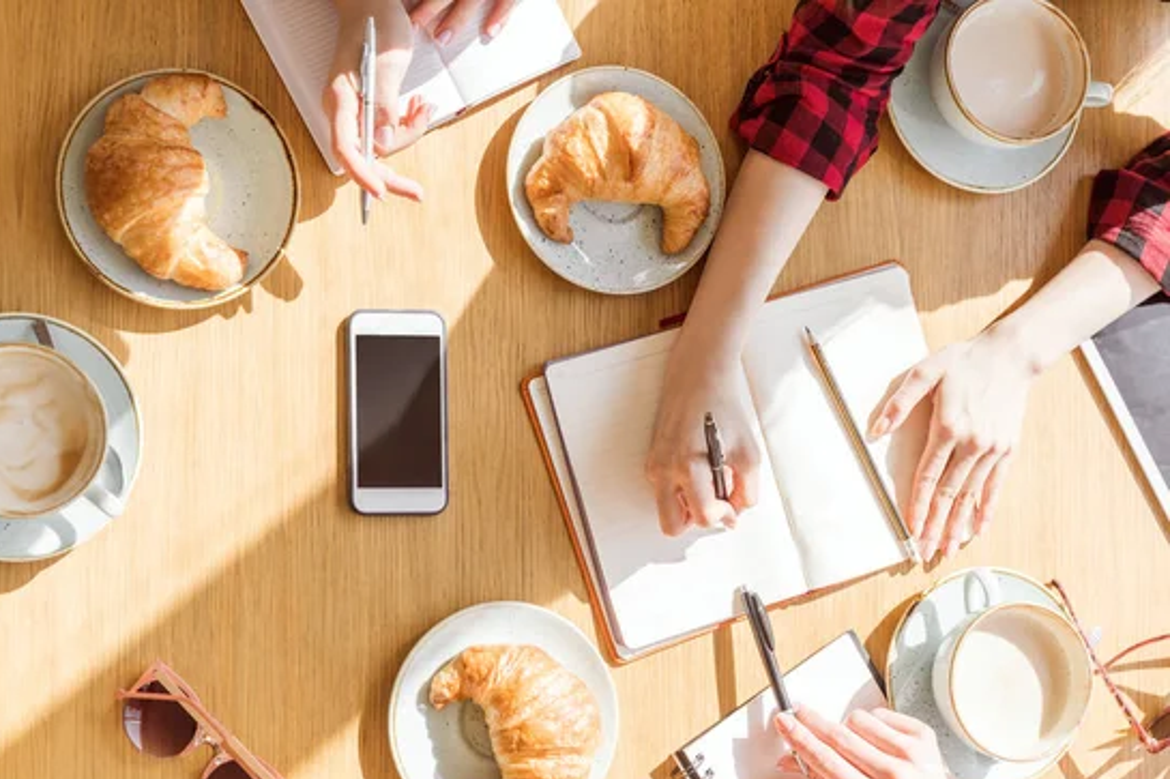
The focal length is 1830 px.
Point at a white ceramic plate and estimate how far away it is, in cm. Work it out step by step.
Position in the image: (228, 202)
Endpoints: (61, 215), (297, 177)
Size in the image = √((297 − 61)² + (215 − 177)²) = 239 px
Actual size ≈ 15.7 cm
Depth = focal length × actual size / size in the image = 1830 × 15.7 / 239 = 120.2 cm
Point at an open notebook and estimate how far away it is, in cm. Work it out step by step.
Position in the image: (797, 462)
Endpoints: (582, 561), (926, 346)
Size in the image = √((926 − 582)² + (561 − 346)²) = 406 px
Actual size ≈ 28.0 cm
Depth = focal length × actual size / size in the image = 1830 × 28.0 / 406 = 126.2 cm
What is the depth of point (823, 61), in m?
1.241
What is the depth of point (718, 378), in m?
1.240
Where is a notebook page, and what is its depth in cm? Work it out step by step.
Position in the image: (630, 509)
Endpoints: (576, 357), (722, 621)
Size in the image = √((722 − 576)² + (621 − 357)²) = 302 px
Actual size ≈ 20.6 cm
Depth = focal length × actual size / size in the image = 1830 × 20.6 / 302 = 124.8 cm
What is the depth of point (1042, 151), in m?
1.310
